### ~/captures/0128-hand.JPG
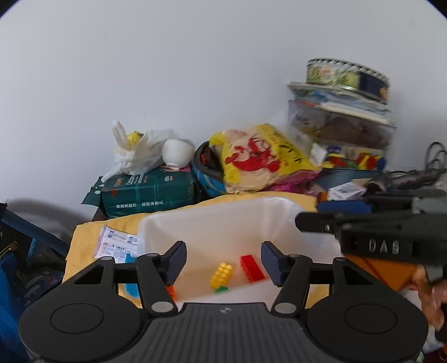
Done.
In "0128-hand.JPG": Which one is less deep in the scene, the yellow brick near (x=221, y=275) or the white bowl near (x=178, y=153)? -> the yellow brick
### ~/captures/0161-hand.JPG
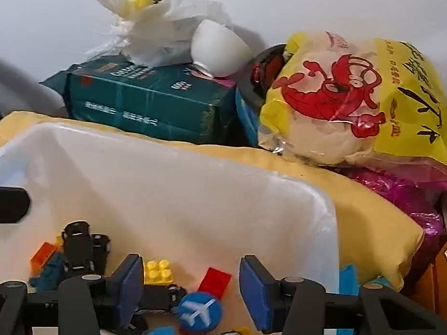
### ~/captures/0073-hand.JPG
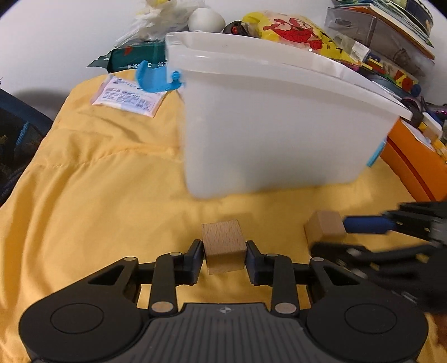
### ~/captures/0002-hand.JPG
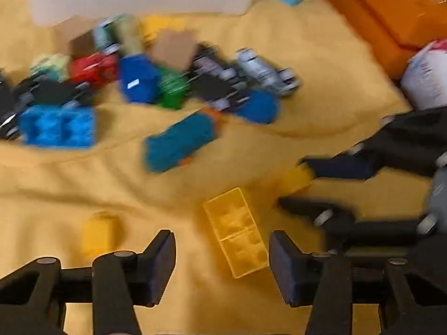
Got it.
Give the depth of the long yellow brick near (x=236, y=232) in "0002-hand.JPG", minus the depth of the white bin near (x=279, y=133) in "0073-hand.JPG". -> 3.8 centimetres
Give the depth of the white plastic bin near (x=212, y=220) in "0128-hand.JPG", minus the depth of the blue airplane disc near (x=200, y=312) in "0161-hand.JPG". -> 5.9 centimetres
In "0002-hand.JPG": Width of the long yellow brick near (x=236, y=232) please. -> 2.7 centimetres
